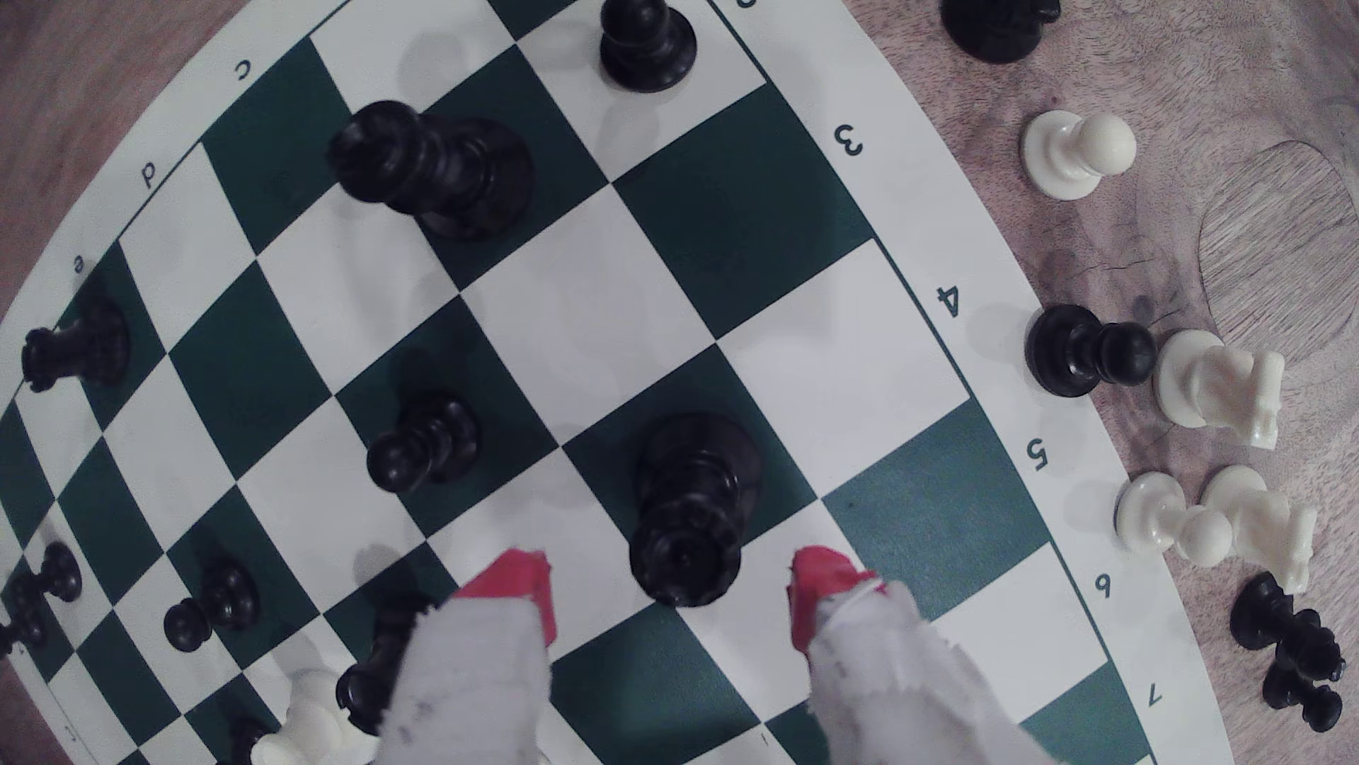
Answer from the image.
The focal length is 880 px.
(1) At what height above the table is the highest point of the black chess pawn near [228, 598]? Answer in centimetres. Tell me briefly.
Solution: It reaches 3.0 centimeters.
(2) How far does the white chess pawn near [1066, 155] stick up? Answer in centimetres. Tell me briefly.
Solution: Its top is 2.9 centimeters up.
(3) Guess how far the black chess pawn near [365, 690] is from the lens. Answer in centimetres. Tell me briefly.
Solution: Looks like 14.7 centimeters.
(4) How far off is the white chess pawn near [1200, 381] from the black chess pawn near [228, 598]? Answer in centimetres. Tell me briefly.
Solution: Approximately 22.2 centimeters.
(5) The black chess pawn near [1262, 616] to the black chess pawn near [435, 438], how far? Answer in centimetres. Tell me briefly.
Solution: approx 19.4 centimeters
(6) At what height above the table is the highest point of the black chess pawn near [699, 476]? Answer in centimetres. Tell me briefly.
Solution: Its top is 5.1 centimeters up.
